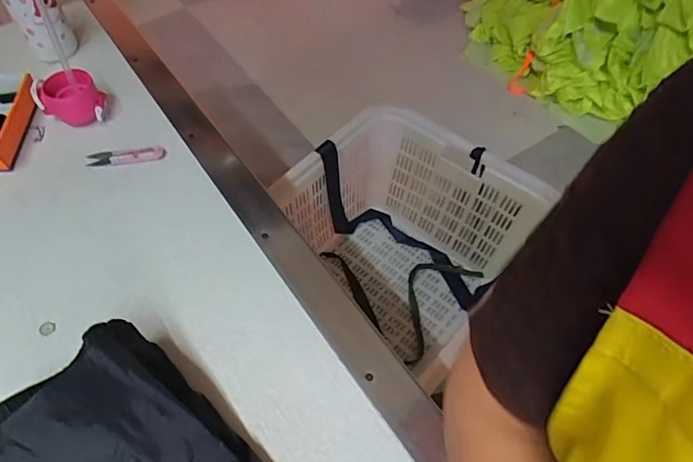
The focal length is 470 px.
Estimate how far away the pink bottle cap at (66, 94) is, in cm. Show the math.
Edge pixels: (32, 96), (108, 96)
Physical size ~ 10.4 cm
Apparent size = 108 - 32 = 76 px
Depth = focal length * physical size / apparent size = 470 * 10.4 / 76 = 64.3 cm
